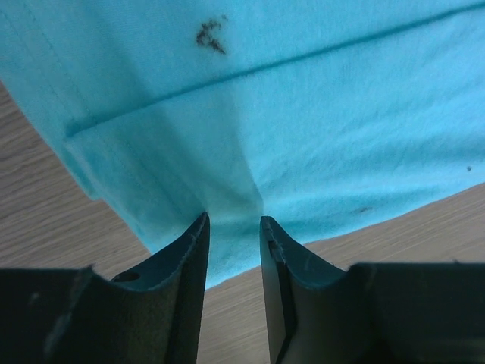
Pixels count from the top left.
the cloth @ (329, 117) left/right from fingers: Right: 0.042 m.
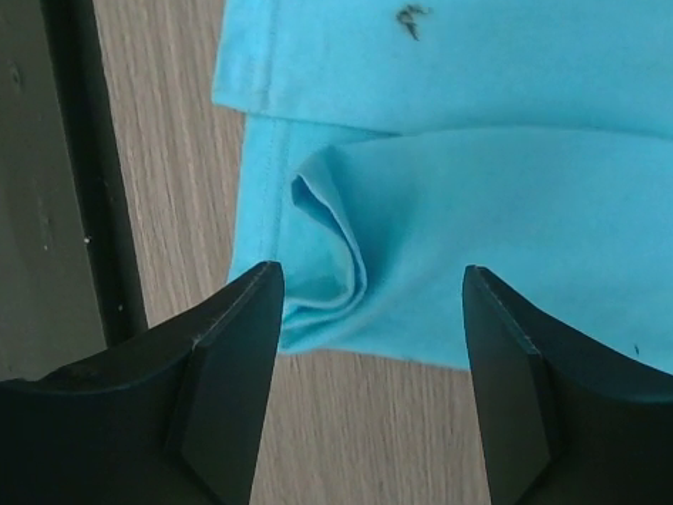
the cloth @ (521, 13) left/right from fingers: Right: 0.053 m.
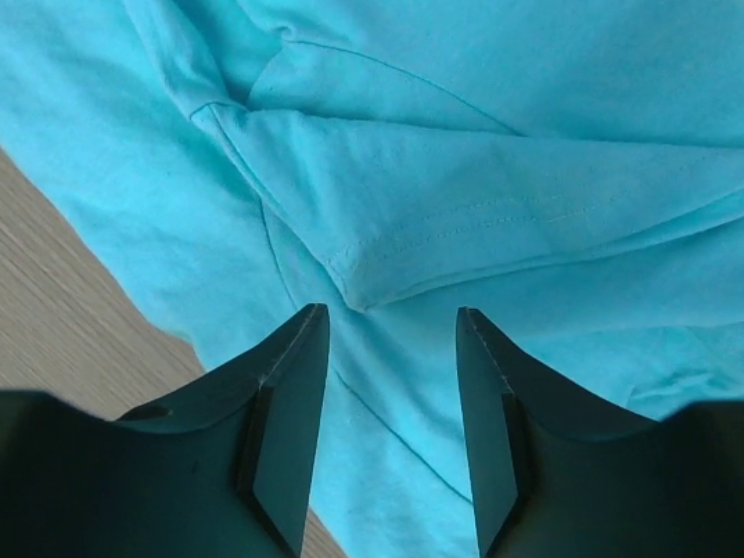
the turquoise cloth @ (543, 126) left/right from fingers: Right: 0.048 m.
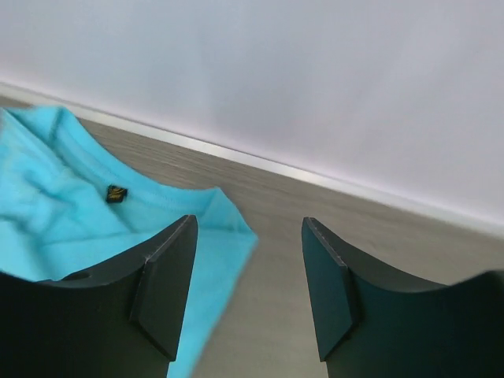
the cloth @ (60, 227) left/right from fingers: Left: 0.150 m.
